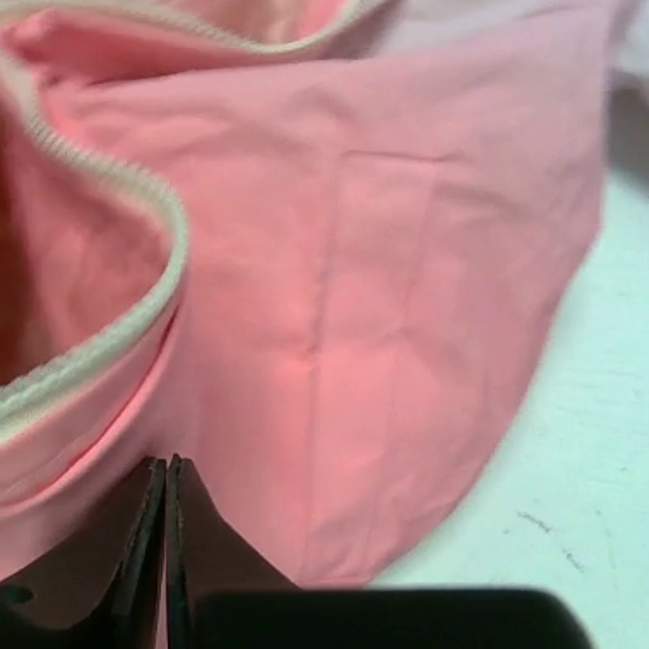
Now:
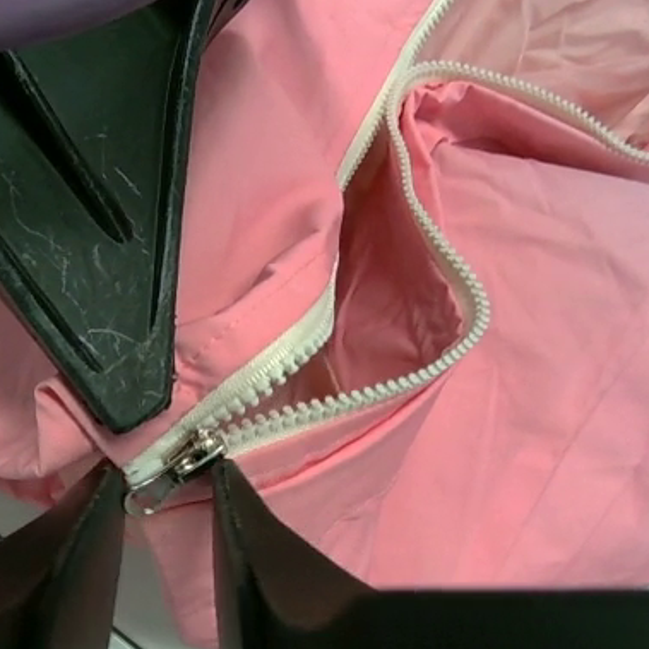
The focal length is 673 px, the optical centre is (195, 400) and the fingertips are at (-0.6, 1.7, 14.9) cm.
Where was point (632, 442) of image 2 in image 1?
[384, 307]
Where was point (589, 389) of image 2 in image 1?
[306, 278]
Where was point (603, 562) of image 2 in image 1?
[425, 438]
